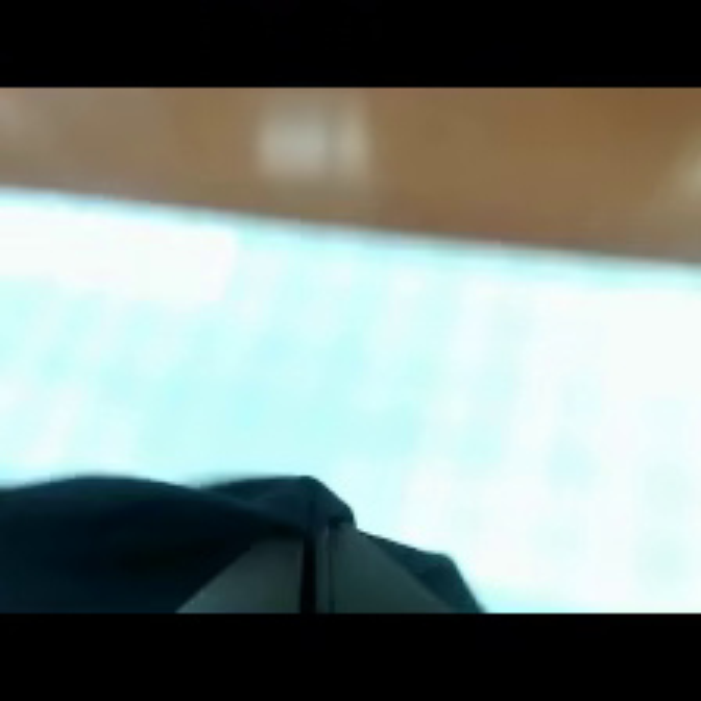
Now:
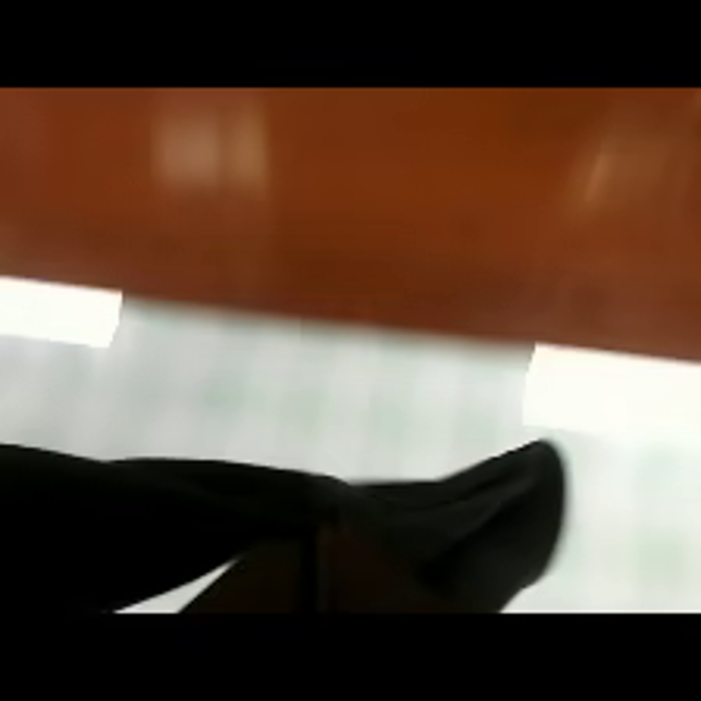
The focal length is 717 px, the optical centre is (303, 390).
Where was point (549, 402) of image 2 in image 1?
[656, 302]
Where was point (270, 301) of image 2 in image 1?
[403, 212]
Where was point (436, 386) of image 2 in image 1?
[551, 286]
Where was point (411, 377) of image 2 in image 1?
[529, 278]
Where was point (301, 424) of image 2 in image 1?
[429, 315]
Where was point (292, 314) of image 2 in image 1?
[422, 223]
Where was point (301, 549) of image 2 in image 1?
on the gripper
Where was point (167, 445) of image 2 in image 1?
[312, 330]
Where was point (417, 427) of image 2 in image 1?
[533, 321]
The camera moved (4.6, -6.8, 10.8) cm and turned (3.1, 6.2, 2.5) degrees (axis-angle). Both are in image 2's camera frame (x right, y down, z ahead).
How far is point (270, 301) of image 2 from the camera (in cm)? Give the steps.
Match in image 1: (403, 212)
Lens distortion: small
Corrected for the turn = (403, 212) rotated by (-3.1, -6.2, -2.5) degrees = (317, 252)
Shift in y = 252 − 301 = -49 px
Pixels from centre = 252 − 390 = -138 px
Depth = (focal length × move down − pixels from centre × move ahead) / shift = (717 × (-6.8) − (-138) × 10.8) / (-49) = (-4875.6 − (-1490.4)) / (-49) = -3385.2 / (-49) = 69.1 cm
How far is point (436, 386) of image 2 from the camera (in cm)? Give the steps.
Match in image 1: (551, 286)
Lens distortion: small
Corrected for the turn = (551, 286) rotated by (-3.1, -6.2, -2.5) degrees = (462, 319)
Shift in y = 319 − 386 = -67 px
Pixels from centre = 319 − 390 = -71 px
Depth = (focal length × move down − pixels from centre × move ahead) / shift = (717 × (-6.8) − (-71) × 10.8) / (-67) = (-4875.6 − (-766.8)) / (-67) = -4108.8 / (-67) = 61.3 cm
